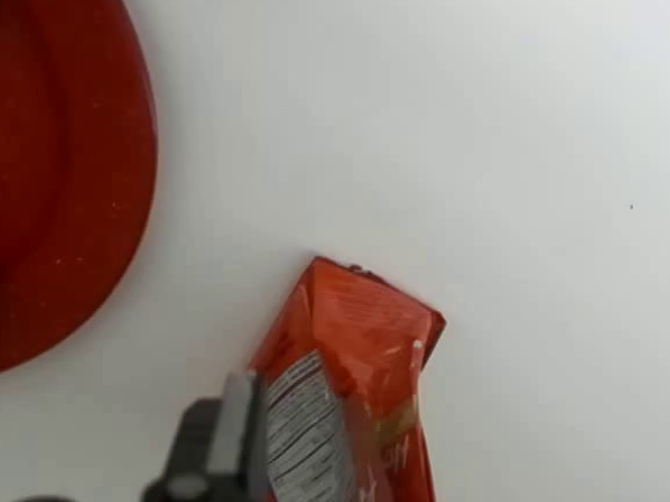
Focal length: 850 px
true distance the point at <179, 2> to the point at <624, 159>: 19.5 centimeters
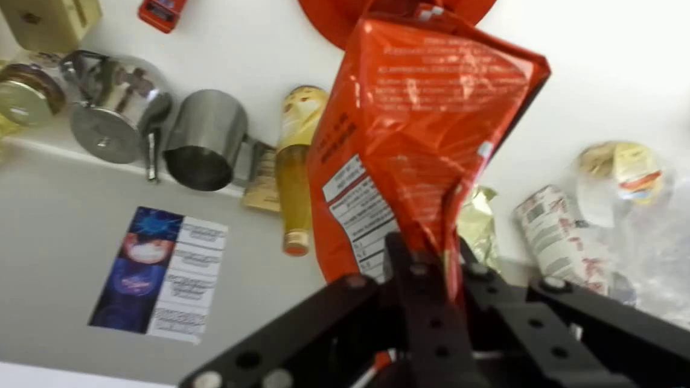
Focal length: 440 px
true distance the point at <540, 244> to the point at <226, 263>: 55.0 centimeters
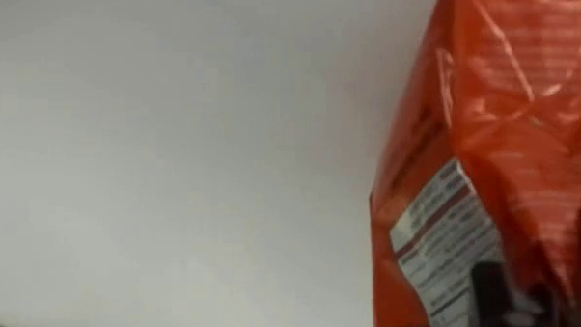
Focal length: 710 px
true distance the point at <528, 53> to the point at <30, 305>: 31.6 centimeters
